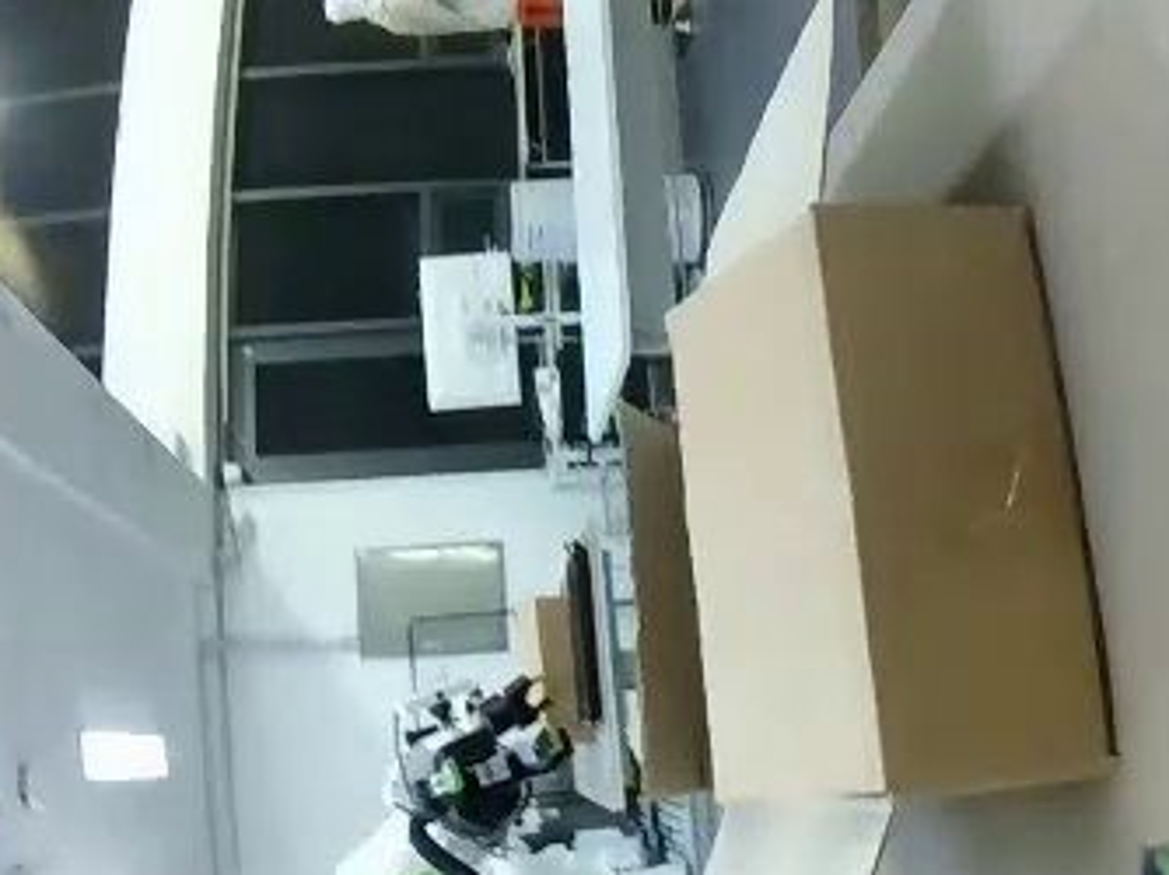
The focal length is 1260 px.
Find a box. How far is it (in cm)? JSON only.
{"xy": [880, 498], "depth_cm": 49.2}
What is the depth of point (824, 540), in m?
0.50
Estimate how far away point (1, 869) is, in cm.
284.5
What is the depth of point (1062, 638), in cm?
50.1
